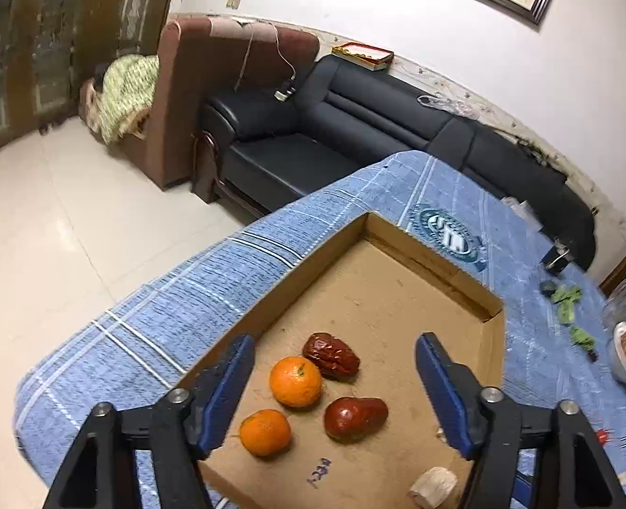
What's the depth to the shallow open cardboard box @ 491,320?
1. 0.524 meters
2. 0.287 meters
2
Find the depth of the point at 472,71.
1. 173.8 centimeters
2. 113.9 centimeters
2
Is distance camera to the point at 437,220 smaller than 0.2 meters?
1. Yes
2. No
2
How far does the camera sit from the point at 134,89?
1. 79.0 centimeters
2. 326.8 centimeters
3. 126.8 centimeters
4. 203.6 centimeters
3
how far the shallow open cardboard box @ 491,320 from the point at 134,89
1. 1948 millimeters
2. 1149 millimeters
1
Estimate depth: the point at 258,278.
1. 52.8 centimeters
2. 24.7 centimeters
2
